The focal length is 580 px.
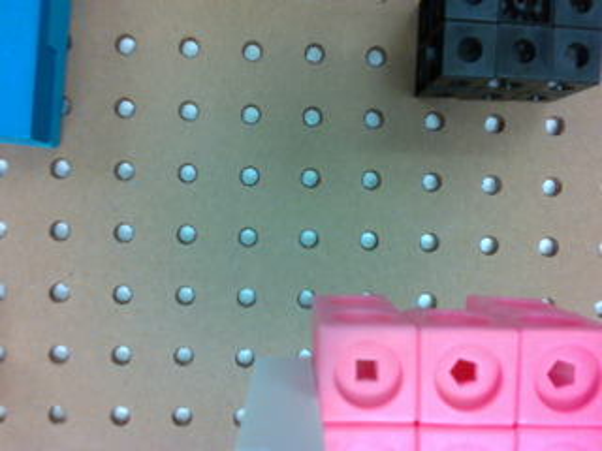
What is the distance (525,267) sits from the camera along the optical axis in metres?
0.245

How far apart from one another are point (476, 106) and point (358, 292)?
92 mm

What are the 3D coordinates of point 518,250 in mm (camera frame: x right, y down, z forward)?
(91, 11, 245)

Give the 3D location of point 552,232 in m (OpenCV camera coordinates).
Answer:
(0.105, 0.003, 0.245)

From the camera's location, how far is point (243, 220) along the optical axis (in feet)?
0.783

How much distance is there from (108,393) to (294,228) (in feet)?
0.336

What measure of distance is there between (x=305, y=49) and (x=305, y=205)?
0.210 ft

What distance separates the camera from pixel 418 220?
0.795ft

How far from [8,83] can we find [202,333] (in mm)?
118

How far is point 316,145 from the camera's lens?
239 mm

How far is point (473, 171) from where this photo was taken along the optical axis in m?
0.243

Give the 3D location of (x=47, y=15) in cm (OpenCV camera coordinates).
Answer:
(-9.2, -7.5, 21.0)

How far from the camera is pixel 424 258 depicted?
9.57 inches

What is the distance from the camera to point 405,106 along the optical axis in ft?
0.787

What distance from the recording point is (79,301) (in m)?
0.237

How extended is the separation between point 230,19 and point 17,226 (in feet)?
0.393

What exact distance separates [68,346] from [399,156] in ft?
0.515

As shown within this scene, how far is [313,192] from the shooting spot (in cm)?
24.0
